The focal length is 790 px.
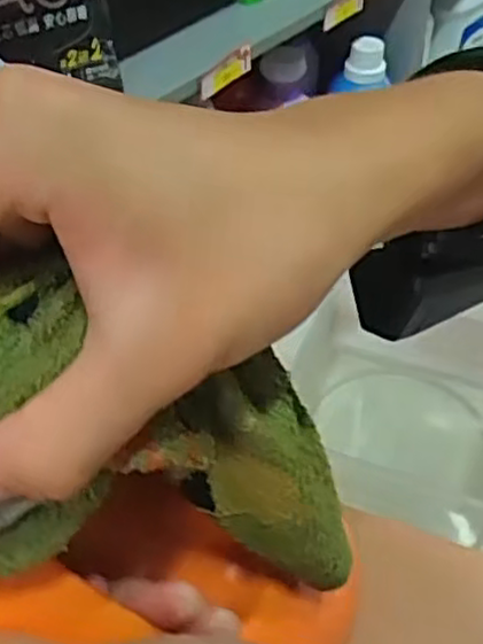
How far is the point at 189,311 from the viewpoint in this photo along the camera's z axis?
17.7cm

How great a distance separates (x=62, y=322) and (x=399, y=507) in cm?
85.9

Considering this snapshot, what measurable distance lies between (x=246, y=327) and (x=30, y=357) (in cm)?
5.0

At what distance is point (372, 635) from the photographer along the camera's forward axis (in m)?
0.423

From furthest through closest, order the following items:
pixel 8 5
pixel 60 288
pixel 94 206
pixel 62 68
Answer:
pixel 62 68, pixel 8 5, pixel 60 288, pixel 94 206

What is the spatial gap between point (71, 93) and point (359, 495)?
87.5 cm

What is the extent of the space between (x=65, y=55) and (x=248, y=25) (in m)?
0.301

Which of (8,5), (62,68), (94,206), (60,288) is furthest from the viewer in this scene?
(62,68)

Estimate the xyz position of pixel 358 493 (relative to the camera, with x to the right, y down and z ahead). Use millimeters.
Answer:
(138, 202, 982)

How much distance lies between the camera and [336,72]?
1.184 m

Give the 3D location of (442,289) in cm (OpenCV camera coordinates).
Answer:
(7.2, -1.2, 29.4)

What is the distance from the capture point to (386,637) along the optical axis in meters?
0.422

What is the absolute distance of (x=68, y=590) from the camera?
8.51 inches

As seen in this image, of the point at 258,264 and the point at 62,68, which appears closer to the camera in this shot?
the point at 258,264

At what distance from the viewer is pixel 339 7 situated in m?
0.994

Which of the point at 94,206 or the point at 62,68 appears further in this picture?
the point at 62,68

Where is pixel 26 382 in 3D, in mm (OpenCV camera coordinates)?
(-49, 14, 179)

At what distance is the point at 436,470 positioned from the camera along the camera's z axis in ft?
4.101

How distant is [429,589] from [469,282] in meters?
0.197

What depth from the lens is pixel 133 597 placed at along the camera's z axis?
23.3 cm

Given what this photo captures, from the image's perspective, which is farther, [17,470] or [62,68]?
[62,68]

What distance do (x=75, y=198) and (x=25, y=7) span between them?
1.977ft

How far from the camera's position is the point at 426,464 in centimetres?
125.6
